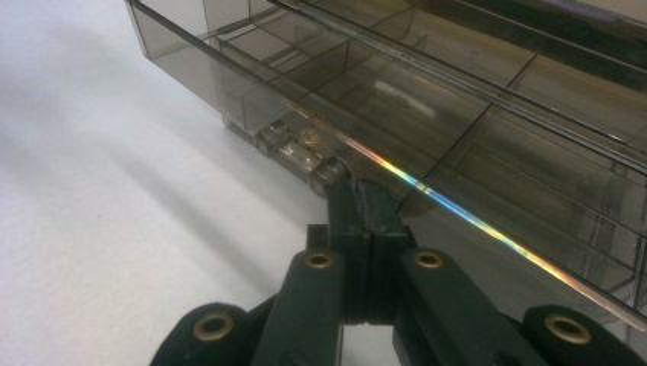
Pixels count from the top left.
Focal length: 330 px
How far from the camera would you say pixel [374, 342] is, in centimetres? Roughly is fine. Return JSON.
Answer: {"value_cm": 16}
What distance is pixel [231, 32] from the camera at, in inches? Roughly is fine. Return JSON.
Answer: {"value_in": 7}
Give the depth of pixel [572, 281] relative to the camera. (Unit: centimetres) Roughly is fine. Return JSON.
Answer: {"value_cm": 7}
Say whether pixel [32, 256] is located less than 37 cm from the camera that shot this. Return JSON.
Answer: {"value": true}
